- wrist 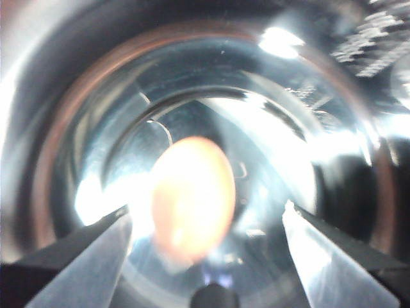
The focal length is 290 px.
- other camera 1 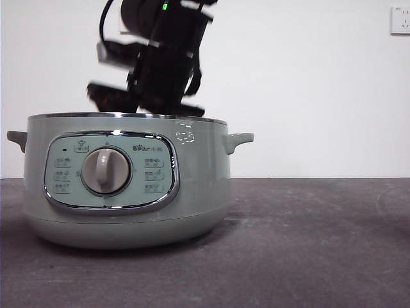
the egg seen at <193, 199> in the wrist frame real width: 3.6cm
